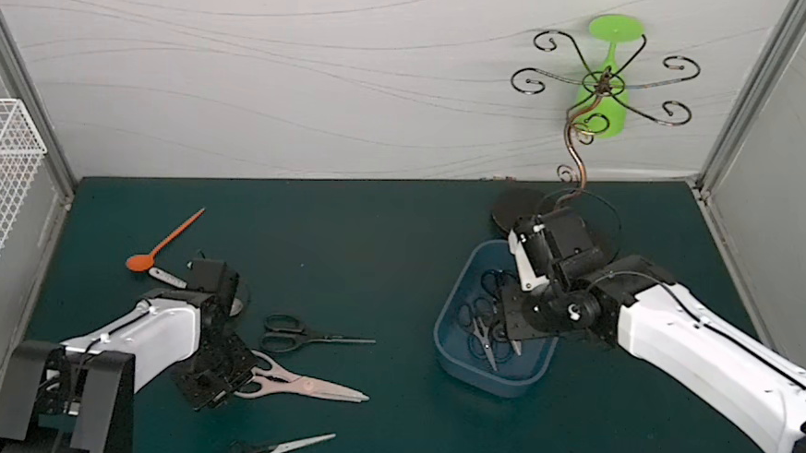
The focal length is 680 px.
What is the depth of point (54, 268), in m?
1.109
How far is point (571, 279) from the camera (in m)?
0.677
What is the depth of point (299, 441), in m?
0.921
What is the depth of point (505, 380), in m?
0.914
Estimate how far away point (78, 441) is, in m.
0.496
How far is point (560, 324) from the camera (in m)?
0.714
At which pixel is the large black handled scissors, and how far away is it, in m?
(283, 334), 1.030 m
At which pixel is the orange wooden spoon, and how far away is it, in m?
(146, 262), 1.117 m
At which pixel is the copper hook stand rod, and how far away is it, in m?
(594, 111), 0.953 m
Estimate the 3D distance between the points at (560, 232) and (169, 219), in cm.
73.0
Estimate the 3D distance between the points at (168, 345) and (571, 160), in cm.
66.7
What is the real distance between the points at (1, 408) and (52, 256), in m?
0.702
